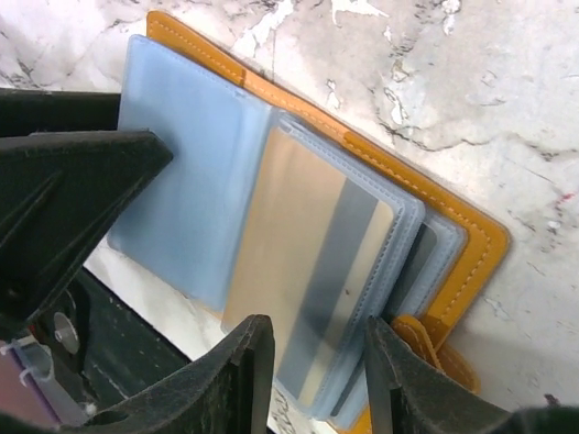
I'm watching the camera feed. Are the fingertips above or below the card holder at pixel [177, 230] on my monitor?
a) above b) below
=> b
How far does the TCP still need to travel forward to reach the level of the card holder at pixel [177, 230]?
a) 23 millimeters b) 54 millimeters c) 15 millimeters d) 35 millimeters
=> b
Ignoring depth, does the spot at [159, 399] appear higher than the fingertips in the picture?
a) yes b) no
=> b
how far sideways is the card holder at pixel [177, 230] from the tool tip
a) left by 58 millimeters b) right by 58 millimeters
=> a
